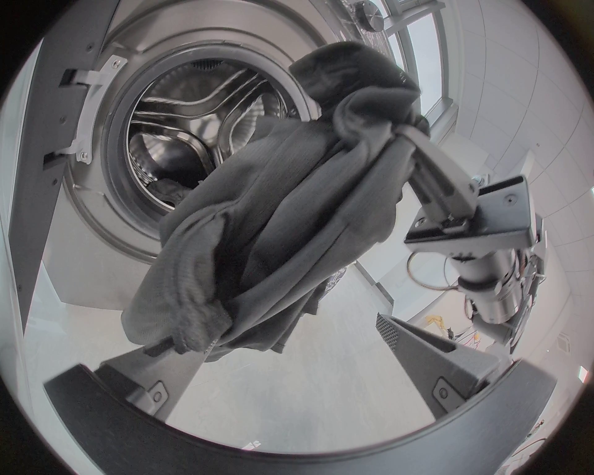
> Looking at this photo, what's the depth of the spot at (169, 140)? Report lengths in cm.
Approximately 32.6 cm
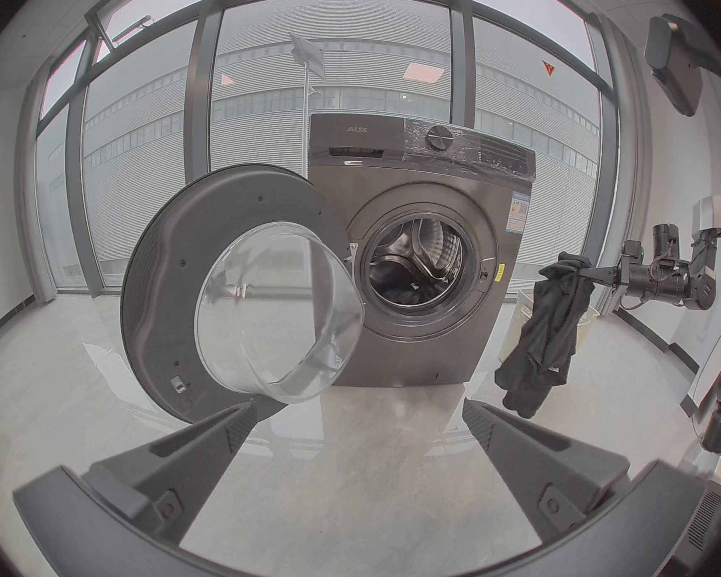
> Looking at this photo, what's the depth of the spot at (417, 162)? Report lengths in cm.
Approximately 44.1 cm
